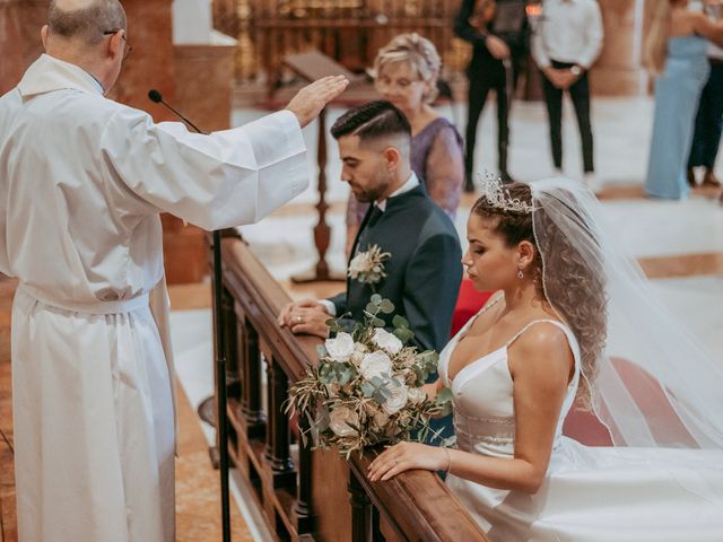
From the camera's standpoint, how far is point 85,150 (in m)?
3.04

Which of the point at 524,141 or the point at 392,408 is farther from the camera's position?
the point at 524,141

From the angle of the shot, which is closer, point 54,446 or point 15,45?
point 54,446

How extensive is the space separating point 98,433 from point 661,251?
20.7ft

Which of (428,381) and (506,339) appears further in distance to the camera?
(428,381)

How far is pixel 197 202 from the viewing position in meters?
3.03

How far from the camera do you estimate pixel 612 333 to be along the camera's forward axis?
4.66 meters

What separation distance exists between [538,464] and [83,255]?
1.37 meters

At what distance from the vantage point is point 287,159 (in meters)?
3.21

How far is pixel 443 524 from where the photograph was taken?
2.47 meters

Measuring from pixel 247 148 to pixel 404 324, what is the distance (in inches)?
26.1

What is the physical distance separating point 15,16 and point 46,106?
349 cm

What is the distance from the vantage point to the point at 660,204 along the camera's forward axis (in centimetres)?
1027

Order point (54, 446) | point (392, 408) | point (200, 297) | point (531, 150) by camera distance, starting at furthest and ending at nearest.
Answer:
point (531, 150) > point (200, 297) > point (54, 446) > point (392, 408)

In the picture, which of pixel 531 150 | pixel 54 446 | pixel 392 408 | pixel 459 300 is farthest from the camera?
pixel 531 150

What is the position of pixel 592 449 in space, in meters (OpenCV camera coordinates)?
(0.71, 0.55, 3.41)

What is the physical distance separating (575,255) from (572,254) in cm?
1

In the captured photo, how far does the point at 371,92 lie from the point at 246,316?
583cm

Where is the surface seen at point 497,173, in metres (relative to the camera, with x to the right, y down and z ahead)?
(1.34, -0.96, 10.95)

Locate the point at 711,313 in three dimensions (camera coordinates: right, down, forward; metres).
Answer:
(2.26, 0.27, 7.21)

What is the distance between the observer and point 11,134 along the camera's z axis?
124 inches

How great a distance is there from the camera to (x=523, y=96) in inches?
623

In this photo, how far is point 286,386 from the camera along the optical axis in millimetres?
4129
